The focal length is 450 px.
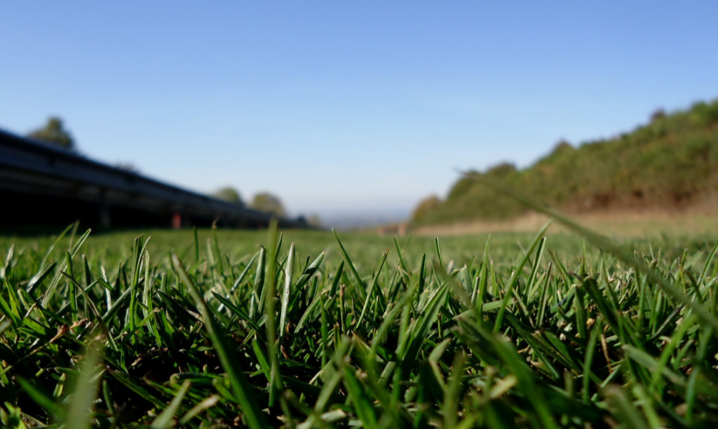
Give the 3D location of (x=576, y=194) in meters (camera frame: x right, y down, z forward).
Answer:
(9.80, -0.90, 20.34)

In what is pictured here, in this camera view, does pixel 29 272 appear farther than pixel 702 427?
Yes

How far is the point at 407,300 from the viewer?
23.9 inches

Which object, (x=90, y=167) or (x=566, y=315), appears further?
(x=90, y=167)

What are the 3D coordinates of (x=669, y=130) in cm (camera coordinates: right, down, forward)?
(1244, -339, 1806)

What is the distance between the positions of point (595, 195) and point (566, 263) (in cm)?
1976

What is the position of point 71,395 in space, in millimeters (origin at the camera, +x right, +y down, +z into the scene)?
(-412, 259, 646)

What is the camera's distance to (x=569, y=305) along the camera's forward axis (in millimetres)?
777

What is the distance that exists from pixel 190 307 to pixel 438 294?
0.47 meters

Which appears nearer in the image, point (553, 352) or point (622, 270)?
point (553, 352)

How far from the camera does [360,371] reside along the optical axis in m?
0.57

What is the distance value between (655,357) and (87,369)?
0.68m

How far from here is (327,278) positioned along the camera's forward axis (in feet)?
3.44

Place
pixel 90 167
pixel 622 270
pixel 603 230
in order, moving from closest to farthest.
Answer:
pixel 622 270, pixel 603 230, pixel 90 167

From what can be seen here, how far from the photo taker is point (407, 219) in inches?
1924

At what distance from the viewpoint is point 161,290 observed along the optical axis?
85cm

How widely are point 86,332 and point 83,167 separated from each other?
1597cm

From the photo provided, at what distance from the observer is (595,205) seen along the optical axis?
18609 millimetres

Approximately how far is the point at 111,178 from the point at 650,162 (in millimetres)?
18727

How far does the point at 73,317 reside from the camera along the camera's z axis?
811 millimetres

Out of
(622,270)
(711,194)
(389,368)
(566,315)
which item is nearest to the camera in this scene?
(389,368)

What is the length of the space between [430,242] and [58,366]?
6.37m

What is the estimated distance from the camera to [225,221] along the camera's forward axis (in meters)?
24.5
